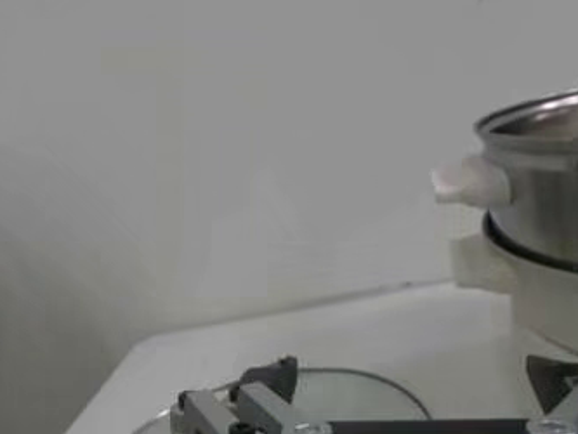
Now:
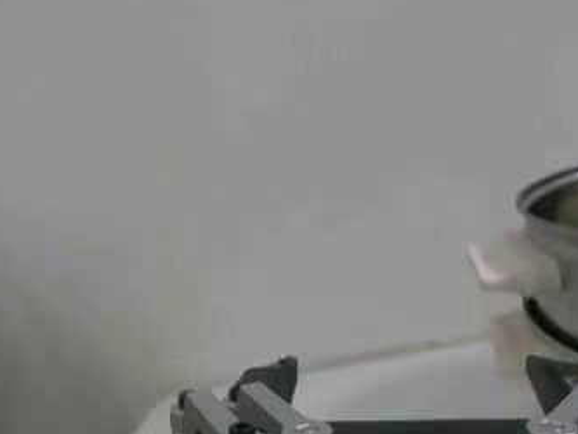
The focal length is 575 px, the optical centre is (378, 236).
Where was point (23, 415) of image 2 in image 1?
[6, 357]
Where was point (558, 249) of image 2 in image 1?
[510, 161]
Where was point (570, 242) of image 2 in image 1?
[522, 152]
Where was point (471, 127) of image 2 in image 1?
[446, 69]
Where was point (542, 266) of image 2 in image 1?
[494, 178]
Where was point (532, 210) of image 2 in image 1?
[492, 131]
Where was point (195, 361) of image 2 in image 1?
[175, 304]
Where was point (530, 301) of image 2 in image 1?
[488, 222]
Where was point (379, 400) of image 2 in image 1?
[354, 336]
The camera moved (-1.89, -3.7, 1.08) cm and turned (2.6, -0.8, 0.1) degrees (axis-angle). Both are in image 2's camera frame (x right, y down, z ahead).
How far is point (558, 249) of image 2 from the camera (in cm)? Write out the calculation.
In image 1: (510, 161)
Lens distortion: small
Corrected for the turn = (510, 161) rotated by (-2.6, 0.8, -0.1) degrees = (518, 187)
Shift in y = 187 − 249 = -62 px
Pixels from centre = 187 − 236 = -49 px
Depth = (focal length × move down − pixels from centre × move ahead) / shift = (575 × (-3.7) − (-49) × 1.08) / (-62) = (-2127.5 − (-52.92)) / (-62) = -2074.58 / (-62) = 33.5 cm
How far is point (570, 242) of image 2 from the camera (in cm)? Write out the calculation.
In image 1: (522, 152)
Lens distortion: small
Corrected for the turn = (522, 152) rotated by (-2.6, 0.8, -0.1) degrees = (530, 178)
Shift in y = 178 − 242 = -64 px
Pixels from centre = 178 − 236 = -58 px
Depth = (focal length × move down − pixels from centre × move ahead) / shift = (575 × (-3.7) − (-58) × 1.08) / (-64) = (-2127.5 − (-62.64)) / (-64) = -2064.86 / (-64) = 32.3 cm
